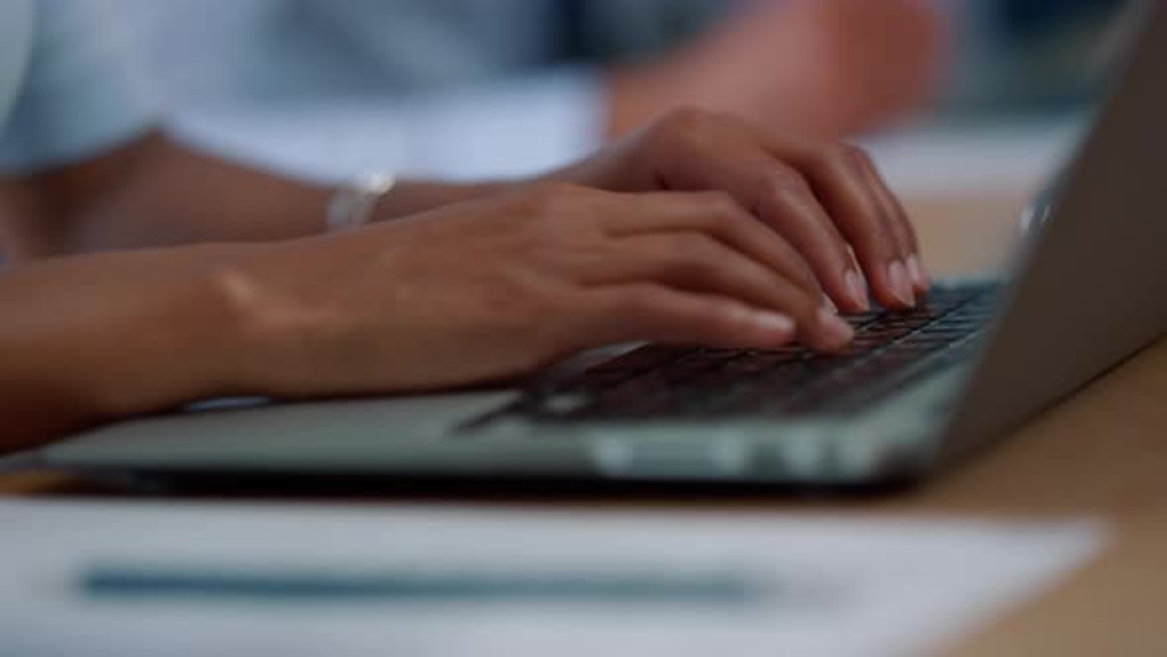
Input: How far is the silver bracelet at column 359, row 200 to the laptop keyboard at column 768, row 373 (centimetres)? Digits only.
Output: 39.1
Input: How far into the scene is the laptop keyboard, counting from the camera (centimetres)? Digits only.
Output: 66.0
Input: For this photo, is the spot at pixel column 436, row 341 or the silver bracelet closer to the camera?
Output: spot at pixel column 436, row 341
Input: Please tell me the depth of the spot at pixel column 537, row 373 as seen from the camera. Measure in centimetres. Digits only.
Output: 68.0
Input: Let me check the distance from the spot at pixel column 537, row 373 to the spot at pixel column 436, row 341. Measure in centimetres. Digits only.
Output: 2.7
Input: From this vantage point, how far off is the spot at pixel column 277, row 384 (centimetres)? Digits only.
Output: 67.8
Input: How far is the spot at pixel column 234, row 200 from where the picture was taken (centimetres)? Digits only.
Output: 113.2
